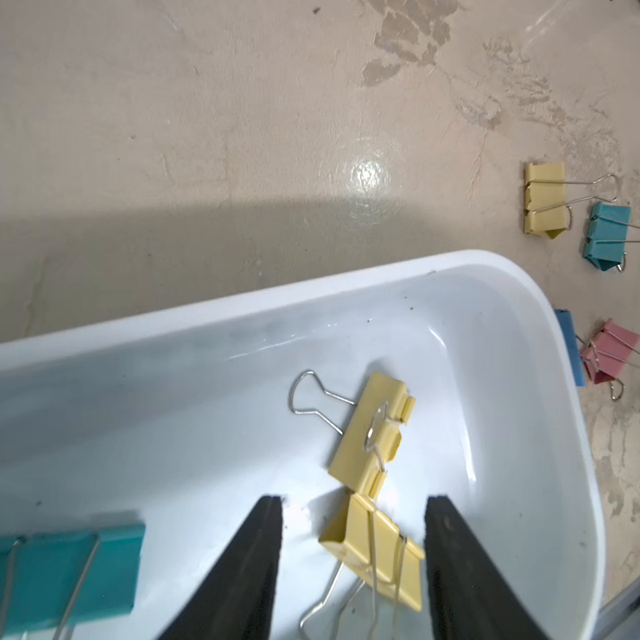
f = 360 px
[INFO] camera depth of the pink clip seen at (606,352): 28.9 cm
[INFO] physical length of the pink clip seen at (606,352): 5.1 cm
